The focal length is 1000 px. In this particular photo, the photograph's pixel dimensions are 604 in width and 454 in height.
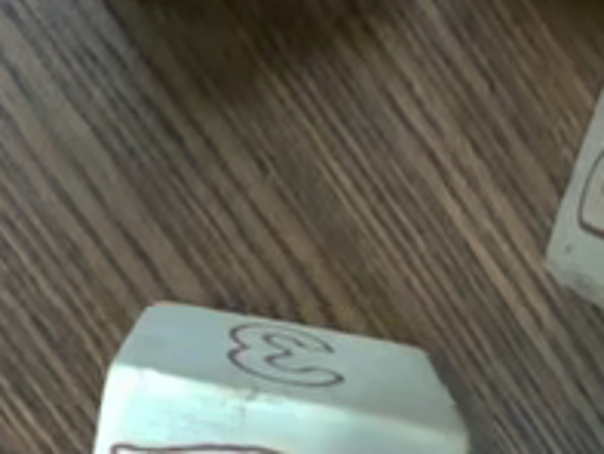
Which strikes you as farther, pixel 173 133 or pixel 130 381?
pixel 173 133

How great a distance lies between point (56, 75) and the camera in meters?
0.105

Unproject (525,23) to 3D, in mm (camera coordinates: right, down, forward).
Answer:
(23, -21, 106)

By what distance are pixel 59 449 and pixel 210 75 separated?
0.148 feet

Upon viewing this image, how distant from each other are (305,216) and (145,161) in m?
0.018

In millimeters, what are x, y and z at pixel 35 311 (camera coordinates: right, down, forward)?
(-30, 9, 109)

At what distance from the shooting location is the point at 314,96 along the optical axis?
0.349 feet

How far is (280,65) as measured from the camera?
0.347 ft

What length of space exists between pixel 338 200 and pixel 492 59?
0.022 m

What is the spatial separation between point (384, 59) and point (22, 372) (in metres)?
0.052

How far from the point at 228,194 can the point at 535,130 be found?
3.3 cm

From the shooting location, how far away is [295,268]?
0.357 ft

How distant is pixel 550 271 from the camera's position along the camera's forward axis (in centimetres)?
10.6

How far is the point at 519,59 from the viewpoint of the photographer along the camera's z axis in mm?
106

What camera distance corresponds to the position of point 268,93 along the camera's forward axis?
0.349 ft

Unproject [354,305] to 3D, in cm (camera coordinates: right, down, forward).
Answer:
(0.5, 0.9, 10.9)

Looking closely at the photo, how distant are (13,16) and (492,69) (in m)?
0.051

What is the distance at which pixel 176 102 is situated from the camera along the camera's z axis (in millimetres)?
106

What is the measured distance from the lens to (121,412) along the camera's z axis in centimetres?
8.4
